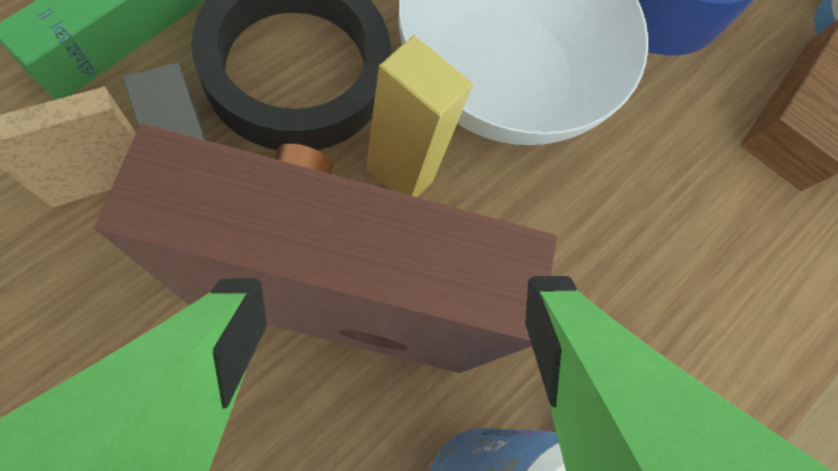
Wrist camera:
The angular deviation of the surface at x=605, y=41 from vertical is 32 deg.
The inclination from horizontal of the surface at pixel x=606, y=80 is 57 deg.
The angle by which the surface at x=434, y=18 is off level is 46 deg.
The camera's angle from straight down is 20 deg.
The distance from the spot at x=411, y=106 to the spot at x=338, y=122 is 8 cm.
